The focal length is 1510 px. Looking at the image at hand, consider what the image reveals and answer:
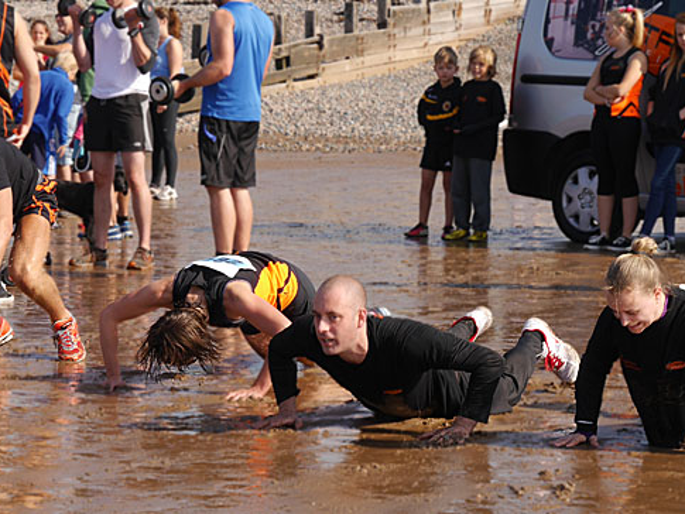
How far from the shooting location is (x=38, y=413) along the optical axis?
634 cm

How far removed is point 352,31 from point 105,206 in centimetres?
1962

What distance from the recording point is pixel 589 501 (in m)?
5.03

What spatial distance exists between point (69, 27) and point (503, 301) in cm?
772

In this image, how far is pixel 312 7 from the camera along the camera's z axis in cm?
3587

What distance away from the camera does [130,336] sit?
8177mm

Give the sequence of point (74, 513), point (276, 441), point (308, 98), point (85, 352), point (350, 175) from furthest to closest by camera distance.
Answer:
1. point (308, 98)
2. point (350, 175)
3. point (85, 352)
4. point (276, 441)
5. point (74, 513)

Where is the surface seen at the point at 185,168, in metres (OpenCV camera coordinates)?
(-2.06, -1.16, 19.80)

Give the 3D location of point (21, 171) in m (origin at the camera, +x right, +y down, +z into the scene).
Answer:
(-1.60, -0.43, 7.51)

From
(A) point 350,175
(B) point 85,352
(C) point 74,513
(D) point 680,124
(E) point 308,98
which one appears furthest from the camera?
(E) point 308,98

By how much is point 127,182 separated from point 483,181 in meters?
3.05

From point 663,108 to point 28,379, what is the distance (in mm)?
5880

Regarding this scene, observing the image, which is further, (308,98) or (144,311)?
(308,98)

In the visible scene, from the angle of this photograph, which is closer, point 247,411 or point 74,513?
point 74,513

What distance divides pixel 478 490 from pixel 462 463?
37 cm

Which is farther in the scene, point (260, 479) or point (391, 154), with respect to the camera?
point (391, 154)

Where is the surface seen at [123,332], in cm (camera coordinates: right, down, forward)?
(-121, 42, 832)

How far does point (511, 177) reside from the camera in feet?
42.0

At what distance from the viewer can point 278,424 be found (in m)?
6.05

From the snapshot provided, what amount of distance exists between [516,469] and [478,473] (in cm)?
16

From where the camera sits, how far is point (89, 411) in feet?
21.0

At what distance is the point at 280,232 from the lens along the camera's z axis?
1308 centimetres

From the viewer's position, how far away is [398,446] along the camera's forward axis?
583cm
